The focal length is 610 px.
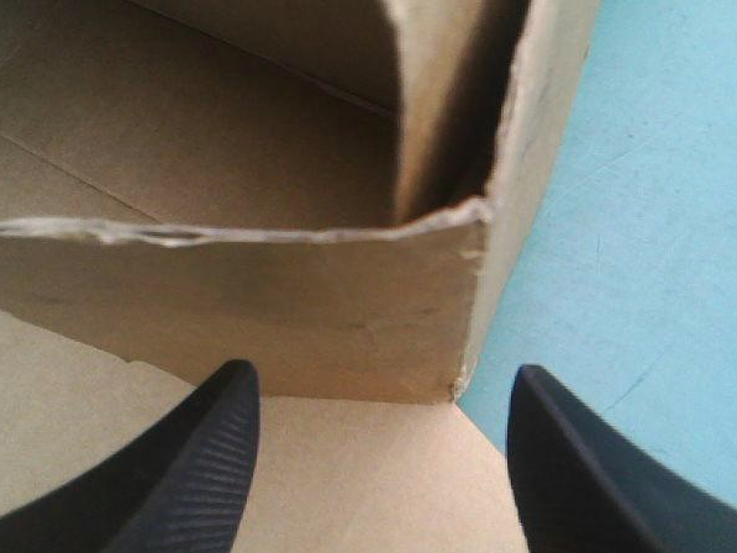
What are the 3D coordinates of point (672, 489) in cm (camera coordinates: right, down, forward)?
(3.8, 2.7, 7.9)

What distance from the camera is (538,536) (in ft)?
0.343

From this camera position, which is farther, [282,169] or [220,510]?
[282,169]

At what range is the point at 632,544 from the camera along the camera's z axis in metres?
0.069

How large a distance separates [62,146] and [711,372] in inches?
11.77

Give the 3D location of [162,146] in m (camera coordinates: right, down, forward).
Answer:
(-0.097, -0.061, 0.287)

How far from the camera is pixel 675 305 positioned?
243 mm

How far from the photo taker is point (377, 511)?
22.7 centimetres

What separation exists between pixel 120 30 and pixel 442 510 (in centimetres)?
27.4

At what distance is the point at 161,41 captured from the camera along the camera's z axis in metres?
0.306

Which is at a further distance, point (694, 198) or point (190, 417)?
point (694, 198)

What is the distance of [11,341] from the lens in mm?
263

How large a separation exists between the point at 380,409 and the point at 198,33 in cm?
20.6

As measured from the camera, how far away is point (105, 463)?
3.28 inches

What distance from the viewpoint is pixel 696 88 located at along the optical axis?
0.272 metres

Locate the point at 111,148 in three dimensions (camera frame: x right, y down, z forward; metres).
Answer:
(-0.121, -0.061, 0.289)

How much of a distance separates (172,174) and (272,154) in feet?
0.154

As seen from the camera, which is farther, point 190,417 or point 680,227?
point 680,227

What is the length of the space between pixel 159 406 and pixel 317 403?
0.208ft

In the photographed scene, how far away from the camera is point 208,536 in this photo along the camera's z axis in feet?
0.310

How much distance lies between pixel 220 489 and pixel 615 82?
0.838ft
